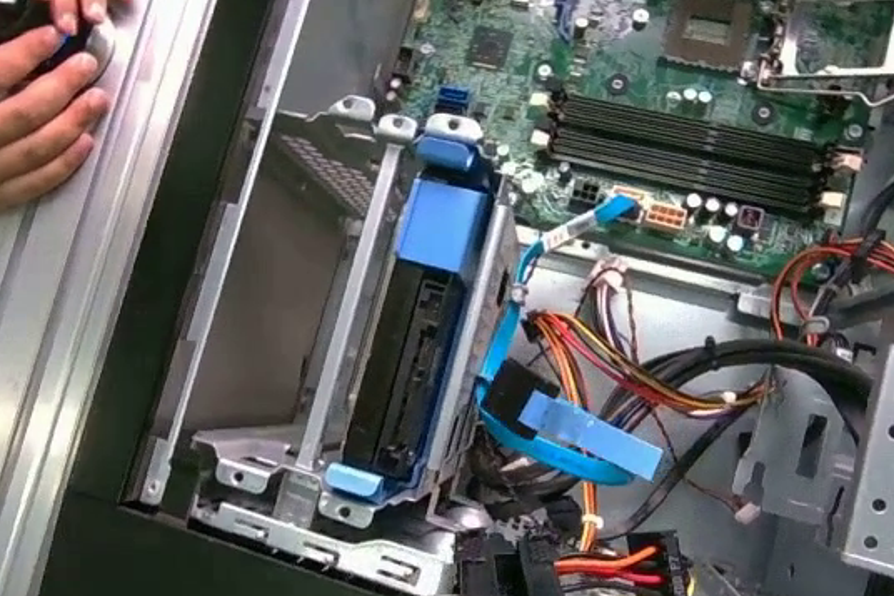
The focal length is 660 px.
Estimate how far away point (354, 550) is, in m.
0.19
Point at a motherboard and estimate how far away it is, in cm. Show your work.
Location: (604, 39)
Edges: (415, 7), (870, 104)
Size in pixels = √((870 − 415)² + (104 − 7)²) = 465 px
Real size ≈ 24.3 cm
Depth = focal length × real size / size in pixels = 660 × 24.3 / 465 = 34.5 cm
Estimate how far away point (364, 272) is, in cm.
21.3
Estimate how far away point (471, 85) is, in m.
0.36
